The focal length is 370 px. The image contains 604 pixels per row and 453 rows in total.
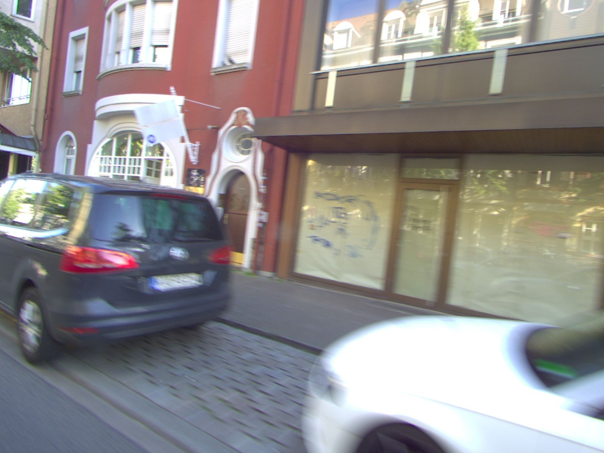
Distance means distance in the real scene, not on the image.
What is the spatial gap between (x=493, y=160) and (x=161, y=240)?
5.35 m

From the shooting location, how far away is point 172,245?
3.61m

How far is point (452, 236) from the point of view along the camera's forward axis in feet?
20.9

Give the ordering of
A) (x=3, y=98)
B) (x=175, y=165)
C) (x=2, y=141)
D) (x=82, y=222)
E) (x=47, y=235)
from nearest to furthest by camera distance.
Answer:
1. (x=82, y=222)
2. (x=47, y=235)
3. (x=175, y=165)
4. (x=2, y=141)
5. (x=3, y=98)

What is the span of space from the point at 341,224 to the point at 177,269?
4.58m

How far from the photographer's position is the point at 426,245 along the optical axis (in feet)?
22.0

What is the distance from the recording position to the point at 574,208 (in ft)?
17.9

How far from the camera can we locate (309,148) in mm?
7892

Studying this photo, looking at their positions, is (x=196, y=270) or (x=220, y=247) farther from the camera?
(x=220, y=247)

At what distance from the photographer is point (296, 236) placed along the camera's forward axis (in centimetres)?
830

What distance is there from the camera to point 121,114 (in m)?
12.0

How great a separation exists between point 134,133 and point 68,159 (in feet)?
15.3

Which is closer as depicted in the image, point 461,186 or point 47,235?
point 47,235

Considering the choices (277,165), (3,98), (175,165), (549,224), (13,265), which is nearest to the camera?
(13,265)

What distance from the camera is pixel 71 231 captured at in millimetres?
3236

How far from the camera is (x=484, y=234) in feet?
20.1

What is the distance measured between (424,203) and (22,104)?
17985 mm

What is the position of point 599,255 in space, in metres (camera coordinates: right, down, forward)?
(4.38, 0.40, 5.20)

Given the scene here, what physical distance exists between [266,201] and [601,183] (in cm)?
631

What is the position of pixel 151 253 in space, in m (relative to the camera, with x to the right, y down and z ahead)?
(-1.36, 0.23, 3.47)

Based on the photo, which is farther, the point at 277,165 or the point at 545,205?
the point at 277,165

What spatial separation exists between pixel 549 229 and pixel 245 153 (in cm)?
687

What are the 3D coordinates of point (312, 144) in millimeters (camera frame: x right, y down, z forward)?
(209, -1565, 7423)
